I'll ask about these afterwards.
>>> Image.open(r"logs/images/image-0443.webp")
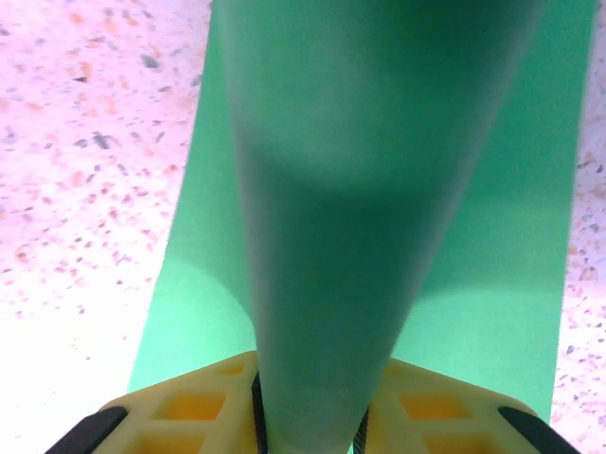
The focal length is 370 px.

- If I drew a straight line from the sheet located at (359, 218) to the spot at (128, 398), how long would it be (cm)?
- About 5.3 cm.
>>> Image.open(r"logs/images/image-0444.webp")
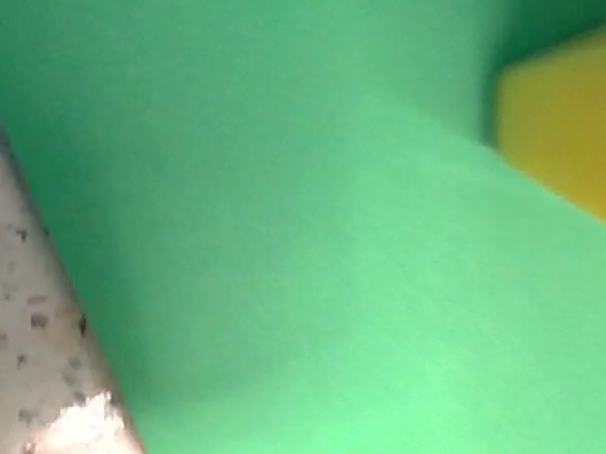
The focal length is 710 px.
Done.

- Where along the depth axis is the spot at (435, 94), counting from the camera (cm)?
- About 12.5 cm.
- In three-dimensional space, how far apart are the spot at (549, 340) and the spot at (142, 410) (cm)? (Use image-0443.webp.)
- About 11.7 cm.
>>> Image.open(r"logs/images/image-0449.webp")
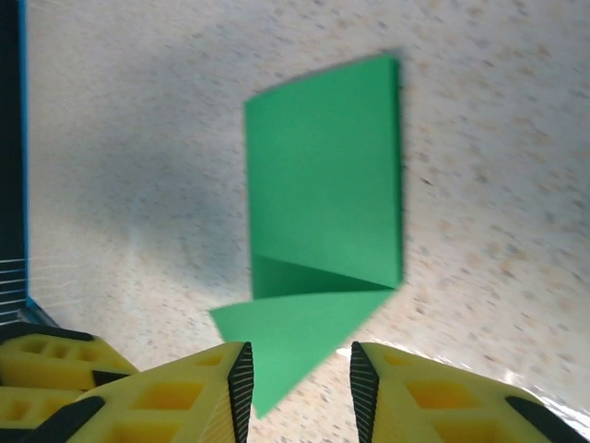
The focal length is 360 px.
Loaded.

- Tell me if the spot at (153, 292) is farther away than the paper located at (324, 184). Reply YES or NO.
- YES.
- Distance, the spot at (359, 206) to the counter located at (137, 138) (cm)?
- About 23.3 cm.
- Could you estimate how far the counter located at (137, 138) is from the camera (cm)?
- About 31.5 cm.
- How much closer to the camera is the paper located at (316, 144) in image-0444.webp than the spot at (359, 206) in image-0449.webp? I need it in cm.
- 5.2 cm.
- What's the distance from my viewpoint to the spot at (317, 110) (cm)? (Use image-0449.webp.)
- About 18.5 cm.
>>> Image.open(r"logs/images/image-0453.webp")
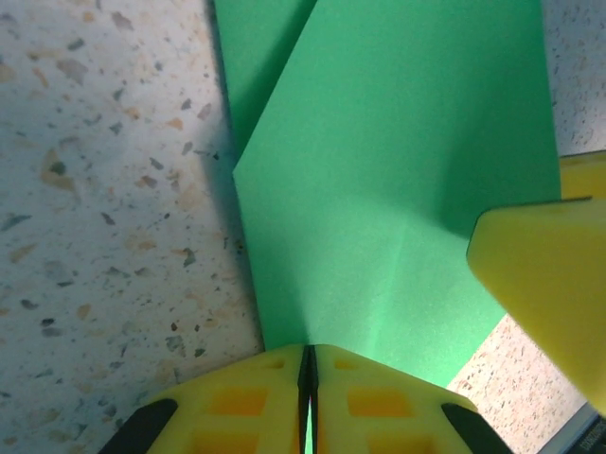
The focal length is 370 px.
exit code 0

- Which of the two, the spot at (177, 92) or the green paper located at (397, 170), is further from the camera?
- The green paper located at (397, 170).
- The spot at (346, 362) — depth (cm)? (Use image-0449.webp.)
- About 18.0 cm.
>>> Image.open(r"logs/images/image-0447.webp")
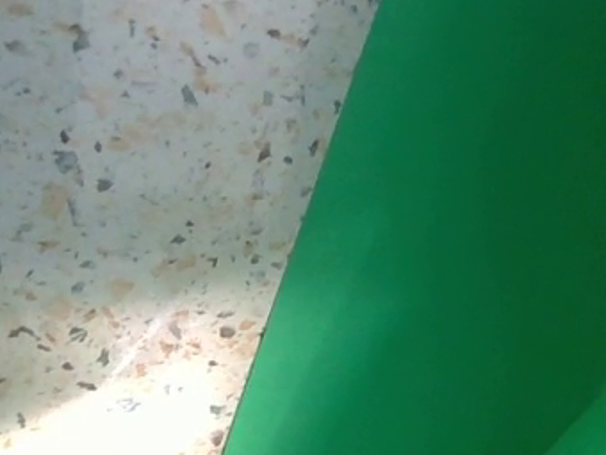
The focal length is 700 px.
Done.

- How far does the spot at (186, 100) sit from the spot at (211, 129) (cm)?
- About 0.6 cm.
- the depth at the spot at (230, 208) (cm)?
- About 12.1 cm.
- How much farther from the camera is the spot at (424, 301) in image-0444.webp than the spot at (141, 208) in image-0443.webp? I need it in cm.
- 2.3 cm.
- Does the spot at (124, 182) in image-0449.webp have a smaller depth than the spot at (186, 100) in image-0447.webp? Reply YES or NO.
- NO.
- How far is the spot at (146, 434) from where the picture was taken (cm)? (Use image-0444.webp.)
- About 11.3 cm.
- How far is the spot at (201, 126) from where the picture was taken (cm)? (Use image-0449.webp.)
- About 25.1 cm.
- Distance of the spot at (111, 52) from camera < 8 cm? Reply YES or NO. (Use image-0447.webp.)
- NO.
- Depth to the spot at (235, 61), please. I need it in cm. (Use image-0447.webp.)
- About 11.6 cm.
